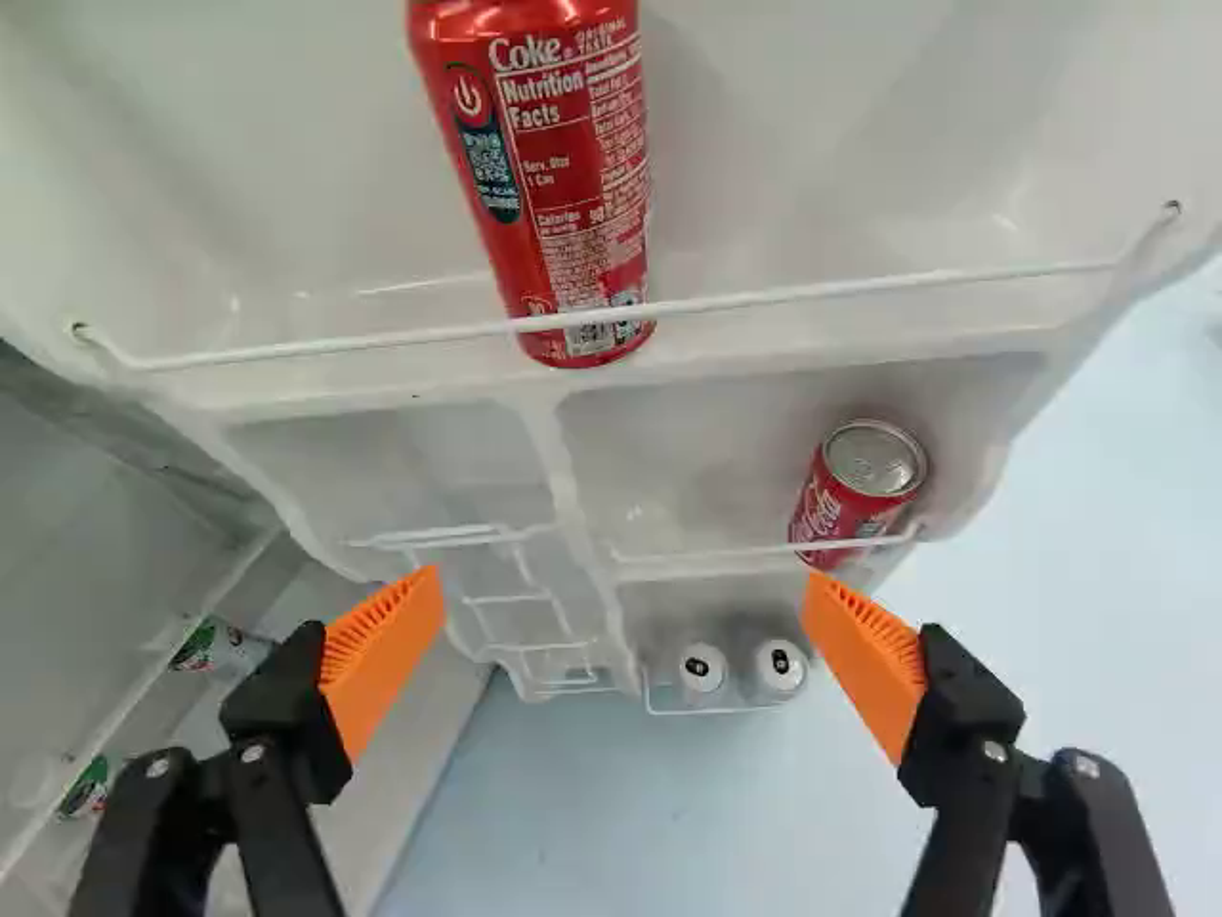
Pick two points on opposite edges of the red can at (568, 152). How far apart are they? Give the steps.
Real size ≈ 5.2 cm
Edge pixels: (451, 159), (646, 149)
Size in pixels = √((646 - 451)² + (159 - 149)²) = 195 px
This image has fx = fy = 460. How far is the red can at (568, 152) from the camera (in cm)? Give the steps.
Distance = focal length · real size / size in pixels = 460 · 5.2 / 195 = 12.3 cm
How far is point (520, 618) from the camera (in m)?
0.385
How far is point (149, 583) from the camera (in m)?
0.504
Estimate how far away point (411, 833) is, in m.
0.588
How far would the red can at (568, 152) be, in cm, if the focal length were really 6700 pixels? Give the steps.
Distance = focal length · real size / size in pixels = 6700 · 5.2 / 195 = 178.7 cm
